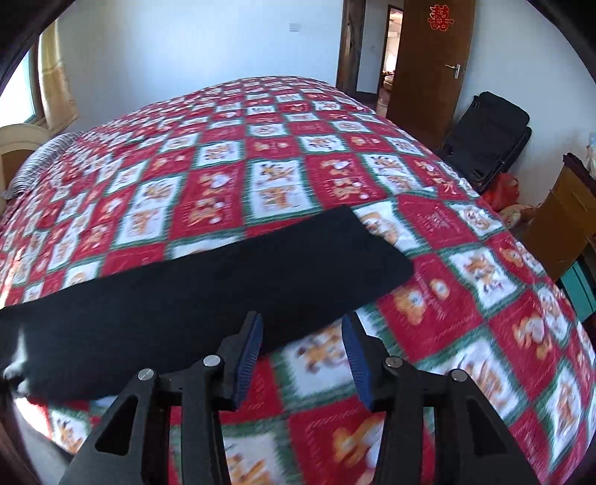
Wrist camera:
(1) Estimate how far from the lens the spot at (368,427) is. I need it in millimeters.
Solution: 114 millimeters
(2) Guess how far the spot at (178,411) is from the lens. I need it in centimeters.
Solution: 12.7 centimeters
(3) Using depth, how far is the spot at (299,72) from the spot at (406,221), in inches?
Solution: 84.7 inches
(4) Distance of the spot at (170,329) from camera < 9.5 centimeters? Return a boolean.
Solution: False
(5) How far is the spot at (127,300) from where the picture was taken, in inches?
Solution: 7.2 inches
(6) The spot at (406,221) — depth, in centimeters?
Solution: 25.6 centimeters
